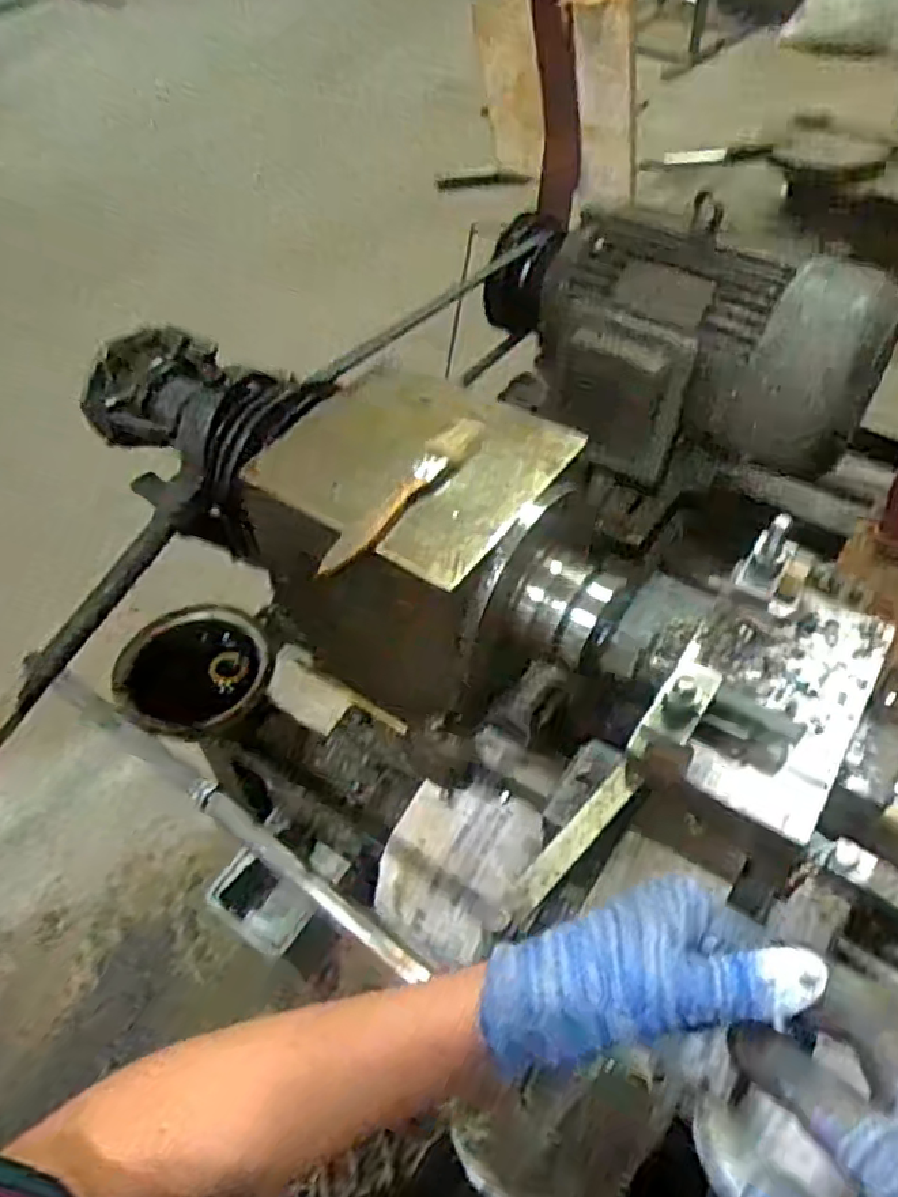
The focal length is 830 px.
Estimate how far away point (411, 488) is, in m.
0.506
